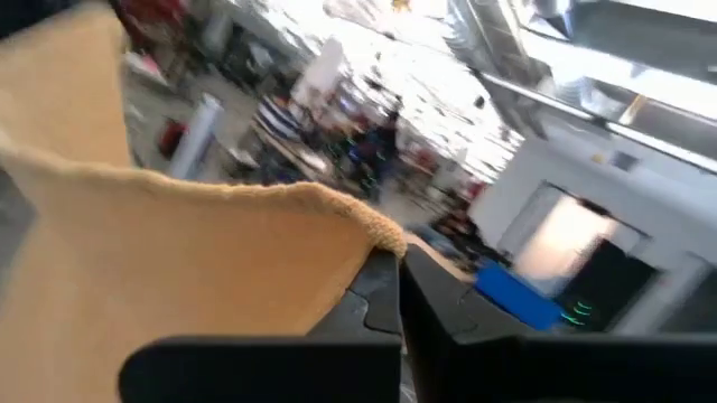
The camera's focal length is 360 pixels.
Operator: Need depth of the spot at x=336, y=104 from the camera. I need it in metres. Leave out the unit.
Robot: 4.76
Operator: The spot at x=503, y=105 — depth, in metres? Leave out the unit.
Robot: 4.48
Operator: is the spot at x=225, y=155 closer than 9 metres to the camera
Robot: Yes.
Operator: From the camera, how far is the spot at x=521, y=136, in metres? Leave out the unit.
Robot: 4.48
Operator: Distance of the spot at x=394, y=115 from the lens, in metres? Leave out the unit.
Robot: 4.78
